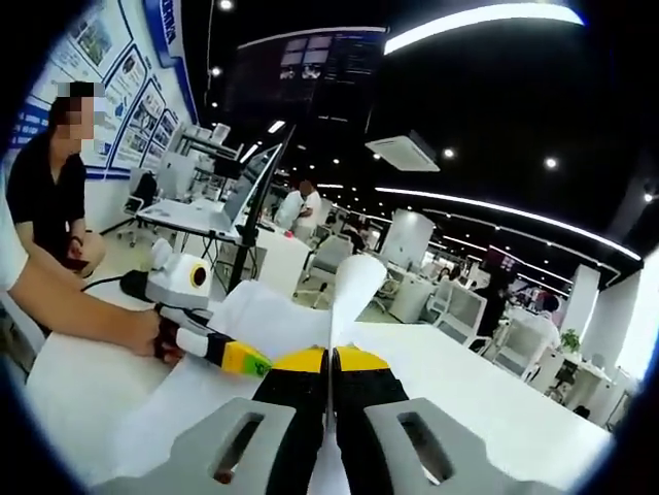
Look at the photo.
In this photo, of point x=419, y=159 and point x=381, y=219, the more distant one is point x=381, y=219.
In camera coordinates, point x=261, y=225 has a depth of 2.05 m.
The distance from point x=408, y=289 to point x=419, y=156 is 2.14 m.
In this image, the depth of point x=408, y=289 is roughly 3.44 m.
